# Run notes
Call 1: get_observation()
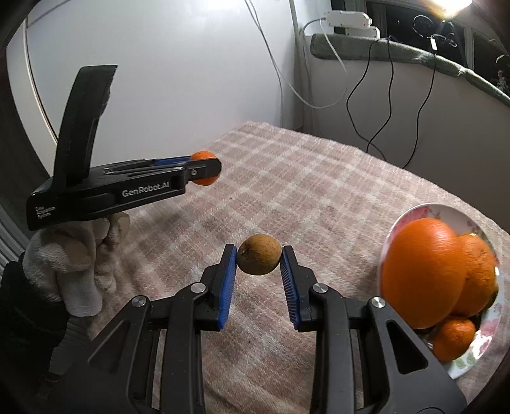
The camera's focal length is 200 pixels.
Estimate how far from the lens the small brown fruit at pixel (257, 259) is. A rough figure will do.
0.11 meters.

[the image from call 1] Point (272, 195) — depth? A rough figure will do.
0.24 meters.

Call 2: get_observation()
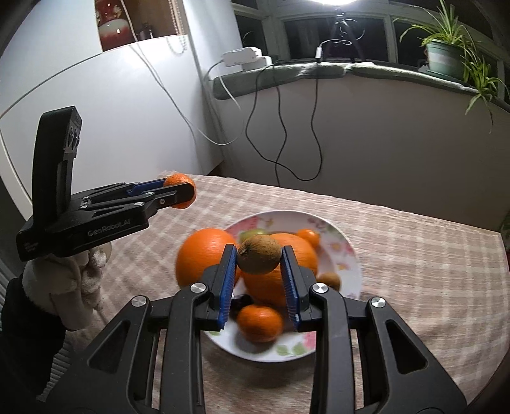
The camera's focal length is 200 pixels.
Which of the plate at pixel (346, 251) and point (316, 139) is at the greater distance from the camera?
Point (316, 139).

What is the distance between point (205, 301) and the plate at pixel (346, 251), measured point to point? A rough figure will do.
0.16 meters.

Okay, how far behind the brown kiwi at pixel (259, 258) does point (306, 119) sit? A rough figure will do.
0.38 meters.

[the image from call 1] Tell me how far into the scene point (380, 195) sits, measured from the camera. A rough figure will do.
0.21 meters.

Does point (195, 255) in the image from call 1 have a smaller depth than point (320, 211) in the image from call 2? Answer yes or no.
Yes.

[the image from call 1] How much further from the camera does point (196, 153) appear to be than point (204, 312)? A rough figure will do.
0.13 meters.

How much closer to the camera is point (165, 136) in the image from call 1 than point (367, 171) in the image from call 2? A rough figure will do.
0.19 meters.

